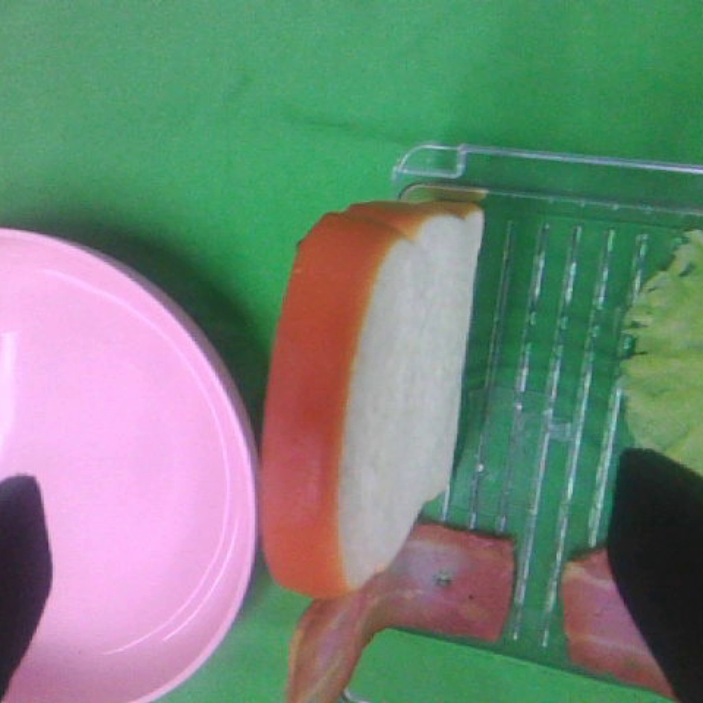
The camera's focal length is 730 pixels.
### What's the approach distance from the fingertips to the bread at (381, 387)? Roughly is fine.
5 cm ahead.

